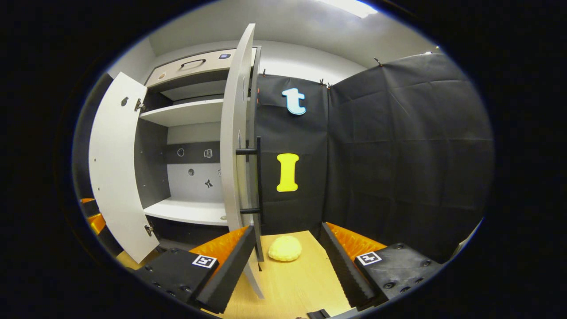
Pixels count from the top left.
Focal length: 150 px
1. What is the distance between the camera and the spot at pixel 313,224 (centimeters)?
Approximately 117.7 cm.
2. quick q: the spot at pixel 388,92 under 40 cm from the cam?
no
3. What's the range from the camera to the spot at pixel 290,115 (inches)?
Depth: 44.2 in.
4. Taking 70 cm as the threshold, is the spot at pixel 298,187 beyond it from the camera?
yes
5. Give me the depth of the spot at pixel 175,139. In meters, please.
It's roughly 0.557 m from the lens.
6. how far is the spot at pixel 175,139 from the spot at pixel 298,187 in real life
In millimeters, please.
Close to 963 mm.
